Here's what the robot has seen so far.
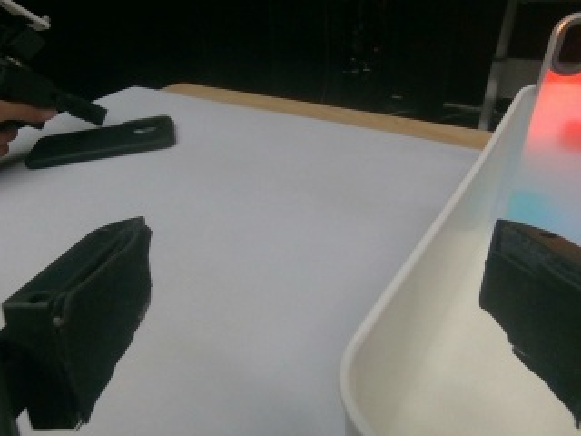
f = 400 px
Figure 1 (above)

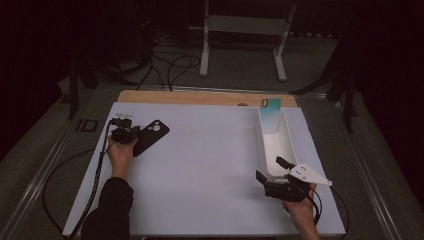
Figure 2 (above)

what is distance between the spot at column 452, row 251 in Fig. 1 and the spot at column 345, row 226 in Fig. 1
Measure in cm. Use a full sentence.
A straight line from the spot at column 452, row 251 in Fig. 1 to the spot at column 345, row 226 in Fig. 1 would be 12.8 cm long.
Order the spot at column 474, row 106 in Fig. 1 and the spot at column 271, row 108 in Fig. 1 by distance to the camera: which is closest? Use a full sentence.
Measured from the camera, the closer of the spot at column 474, row 106 in Fig. 1 and the spot at column 271, row 108 in Fig. 1 is the spot at column 271, row 108 in Fig. 1.
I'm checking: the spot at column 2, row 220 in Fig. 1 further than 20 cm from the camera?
yes
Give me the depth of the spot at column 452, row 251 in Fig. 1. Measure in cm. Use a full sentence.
The distance from the camera to the spot at column 452, row 251 in Fig. 1 is 18.6 cm.
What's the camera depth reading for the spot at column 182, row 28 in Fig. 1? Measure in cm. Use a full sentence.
Measured from the camera, the spot at column 182, row 28 in Fig. 1 is 148.6 cm away.
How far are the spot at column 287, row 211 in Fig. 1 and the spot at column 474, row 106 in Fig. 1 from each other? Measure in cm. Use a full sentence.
The distance separating the spot at column 287, row 211 in Fig. 1 and the spot at column 474, row 106 in Fig. 1 is roughly 181.7 cm.
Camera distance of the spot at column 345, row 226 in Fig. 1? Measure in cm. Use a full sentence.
The spot at column 345, row 226 in Fig. 1 is at a depth of 30.9 cm.
